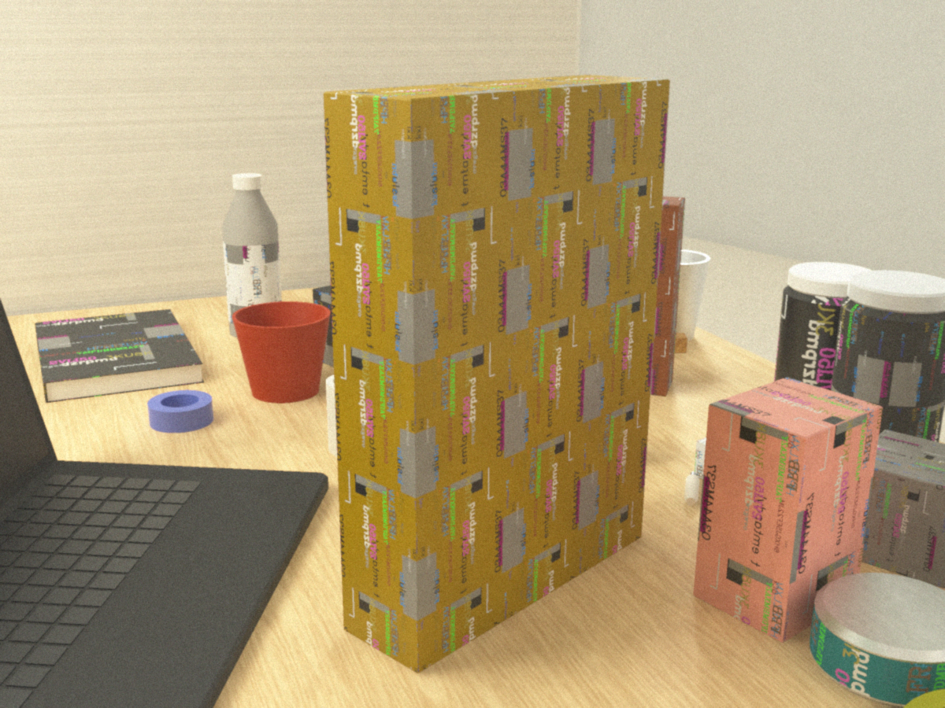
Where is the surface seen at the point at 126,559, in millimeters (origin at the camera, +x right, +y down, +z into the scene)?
(-216, 128, 652)

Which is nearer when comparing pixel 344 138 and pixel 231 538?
pixel 344 138

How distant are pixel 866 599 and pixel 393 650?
0.26m

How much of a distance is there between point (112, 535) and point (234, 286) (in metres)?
0.48

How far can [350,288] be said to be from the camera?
20.73 inches

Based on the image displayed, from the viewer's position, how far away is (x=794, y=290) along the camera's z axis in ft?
2.99

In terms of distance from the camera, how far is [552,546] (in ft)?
2.07

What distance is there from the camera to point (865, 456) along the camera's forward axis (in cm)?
59.9

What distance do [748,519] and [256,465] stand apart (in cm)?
39.7

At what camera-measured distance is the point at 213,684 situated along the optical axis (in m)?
0.53

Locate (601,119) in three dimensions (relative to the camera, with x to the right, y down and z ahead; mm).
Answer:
(71, -129, 574)

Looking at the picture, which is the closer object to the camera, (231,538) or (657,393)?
(231,538)

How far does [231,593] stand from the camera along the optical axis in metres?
0.62

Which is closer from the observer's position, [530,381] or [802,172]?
[530,381]

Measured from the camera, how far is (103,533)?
27.00 inches

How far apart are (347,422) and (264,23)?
82.5 centimetres

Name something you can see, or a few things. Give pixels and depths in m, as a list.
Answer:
- bottle (250,248): 1.100 m

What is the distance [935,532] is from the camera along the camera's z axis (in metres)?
0.64
